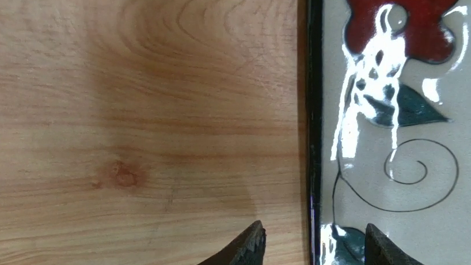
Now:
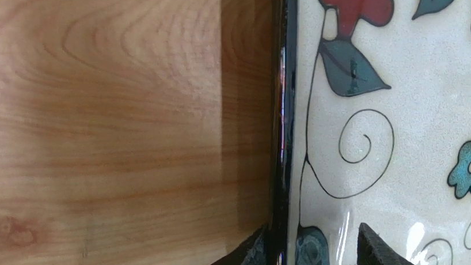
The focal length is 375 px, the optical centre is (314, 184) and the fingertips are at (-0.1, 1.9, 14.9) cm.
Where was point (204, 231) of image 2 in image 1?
[270, 195]
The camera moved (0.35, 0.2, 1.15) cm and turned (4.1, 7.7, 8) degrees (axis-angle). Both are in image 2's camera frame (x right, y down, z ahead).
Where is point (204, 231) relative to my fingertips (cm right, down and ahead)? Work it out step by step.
Match in image 1: (270, 195)
Lens distortion: small, but there's too little parallax to triangulate reliably
Depth by eye ≈ 13.6 cm
Right of the camera = (x − centre x) × depth ÷ focal length = (204 − 314) × 13.6 ÷ 375 = -4.0 cm
Down from the camera = (y − centre y) × depth ÷ focal length = (231 − 184) × 13.6 ÷ 375 = 1.7 cm
Offset = (right, down, depth) − fingertips = (-4.0, 1.7, 13.6) − (-0.1, 1.9, 14.9) = (-3.9, -0.2, -1.3) cm
Between the fingers? maybe
